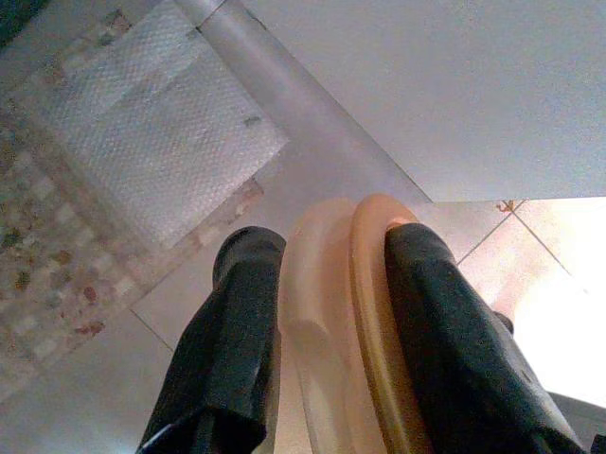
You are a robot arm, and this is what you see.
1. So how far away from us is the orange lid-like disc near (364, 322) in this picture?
~6.6 cm
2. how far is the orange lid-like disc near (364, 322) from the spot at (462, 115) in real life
~31.8 cm
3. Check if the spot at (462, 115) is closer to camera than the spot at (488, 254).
yes
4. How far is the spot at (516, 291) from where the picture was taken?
~64.5 cm
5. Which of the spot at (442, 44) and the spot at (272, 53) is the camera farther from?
the spot at (272, 53)
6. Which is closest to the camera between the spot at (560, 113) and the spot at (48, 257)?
the spot at (560, 113)
